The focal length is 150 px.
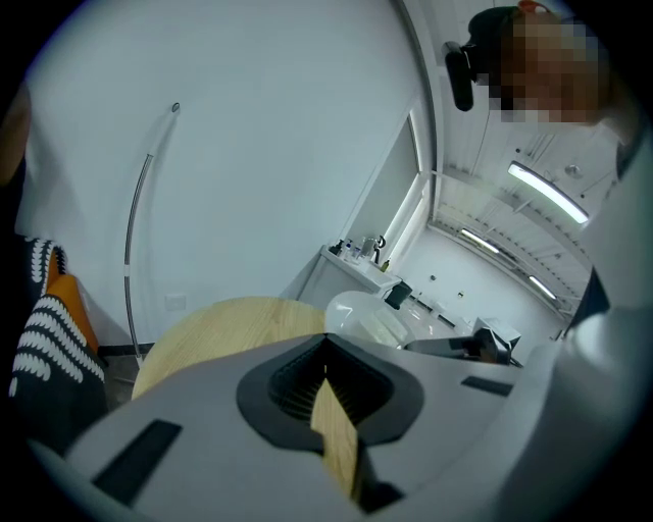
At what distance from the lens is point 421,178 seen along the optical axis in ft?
7.41

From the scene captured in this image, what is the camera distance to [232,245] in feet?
2.06

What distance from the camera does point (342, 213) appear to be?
42.81 inches

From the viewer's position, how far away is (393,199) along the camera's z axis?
6.554 feet

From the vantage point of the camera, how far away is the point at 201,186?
42.1 centimetres

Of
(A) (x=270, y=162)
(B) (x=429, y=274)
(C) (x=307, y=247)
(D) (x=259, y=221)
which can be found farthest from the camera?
(B) (x=429, y=274)

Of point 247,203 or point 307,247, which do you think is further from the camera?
point 307,247

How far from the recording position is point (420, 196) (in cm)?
267.0

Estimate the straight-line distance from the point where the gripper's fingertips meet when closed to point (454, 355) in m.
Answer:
0.17

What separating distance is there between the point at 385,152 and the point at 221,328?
146.7 centimetres

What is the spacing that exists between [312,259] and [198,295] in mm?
746

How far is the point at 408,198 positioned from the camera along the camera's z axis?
7.775 ft

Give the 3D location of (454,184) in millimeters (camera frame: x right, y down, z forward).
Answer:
(2507, -1501, 2320)

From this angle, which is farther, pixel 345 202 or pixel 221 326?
pixel 345 202

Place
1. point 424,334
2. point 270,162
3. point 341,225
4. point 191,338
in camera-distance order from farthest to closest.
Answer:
point 424,334, point 341,225, point 270,162, point 191,338

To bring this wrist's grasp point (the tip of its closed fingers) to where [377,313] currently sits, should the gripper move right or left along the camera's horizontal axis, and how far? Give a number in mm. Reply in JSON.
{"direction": "right", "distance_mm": 67}

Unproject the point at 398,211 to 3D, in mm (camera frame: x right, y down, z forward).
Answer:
(1230, -838, 2431)

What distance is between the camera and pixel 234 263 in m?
0.68

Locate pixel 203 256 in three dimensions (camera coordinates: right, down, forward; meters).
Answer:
(-0.517, -0.017, 0.549)

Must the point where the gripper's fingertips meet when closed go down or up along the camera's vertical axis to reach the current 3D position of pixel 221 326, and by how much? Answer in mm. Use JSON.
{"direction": "down", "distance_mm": 89}

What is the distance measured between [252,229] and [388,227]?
232.4cm

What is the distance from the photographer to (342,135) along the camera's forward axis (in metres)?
0.71

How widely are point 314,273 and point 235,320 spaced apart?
85.7 centimetres

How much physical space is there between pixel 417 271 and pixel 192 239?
5.27 m

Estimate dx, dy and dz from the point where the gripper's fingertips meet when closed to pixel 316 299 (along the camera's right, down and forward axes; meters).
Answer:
(-0.081, 0.243, 1.040)

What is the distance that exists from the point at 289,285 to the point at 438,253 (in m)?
4.86

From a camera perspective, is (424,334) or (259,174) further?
(424,334)
